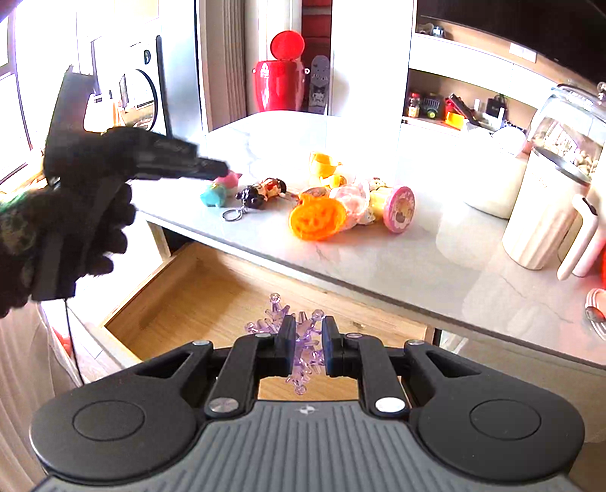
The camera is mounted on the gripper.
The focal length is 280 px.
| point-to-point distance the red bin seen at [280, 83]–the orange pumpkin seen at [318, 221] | 1.127m. |
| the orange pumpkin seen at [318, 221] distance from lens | 0.276m. |
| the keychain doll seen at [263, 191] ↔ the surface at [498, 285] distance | 0.281m. |
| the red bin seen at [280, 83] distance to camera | 1.110m. |
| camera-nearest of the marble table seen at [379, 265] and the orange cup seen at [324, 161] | The marble table. |
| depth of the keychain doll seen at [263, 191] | 0.330m. |
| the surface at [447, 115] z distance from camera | 1.222m. |
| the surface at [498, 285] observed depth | 0.231m. |
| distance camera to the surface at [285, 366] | 0.087m. |
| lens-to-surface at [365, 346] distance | 0.088m. |
